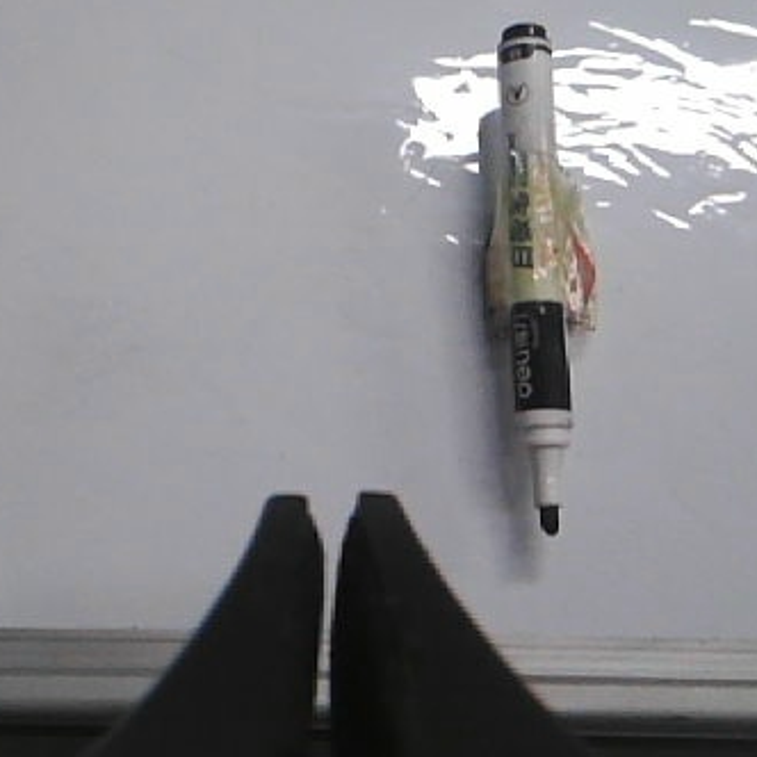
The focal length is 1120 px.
Query: If the gripper moves 300 mm in the direction it points, is it still short of the whiteboard seen at x=44, y=90, or not? Return a boolean.
Result: False
Query: Where does the whiteboard seen at x=44, y=90 sit, left or right, with respect to the gripper?
Result: Left.
